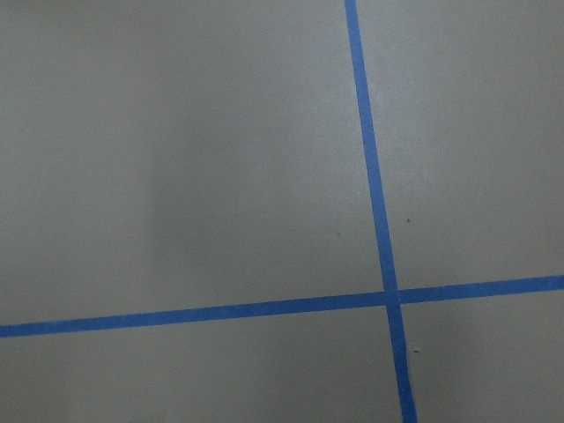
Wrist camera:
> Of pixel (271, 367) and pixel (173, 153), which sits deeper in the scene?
pixel (173, 153)
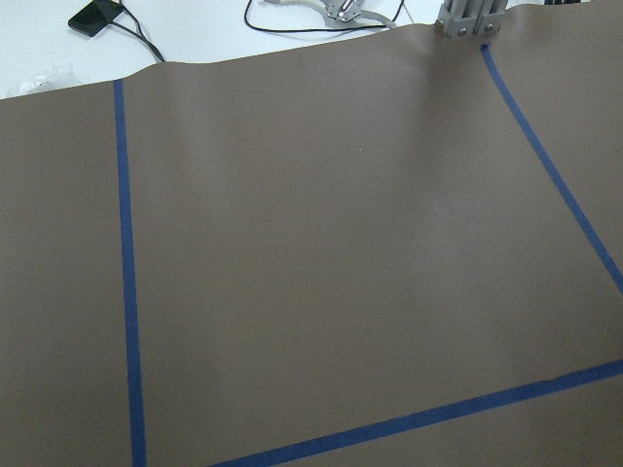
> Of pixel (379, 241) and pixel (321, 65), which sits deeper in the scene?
pixel (321, 65)
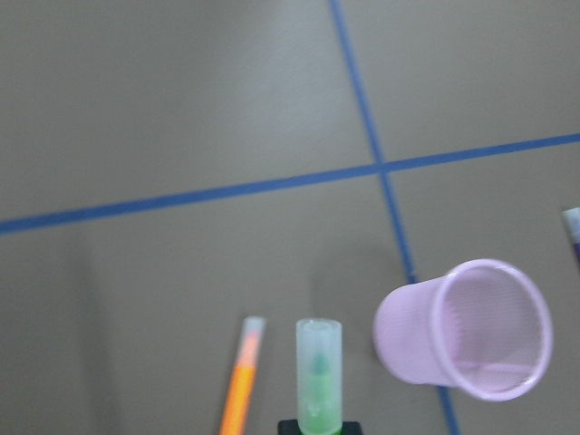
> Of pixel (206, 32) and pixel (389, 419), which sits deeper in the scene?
pixel (206, 32)
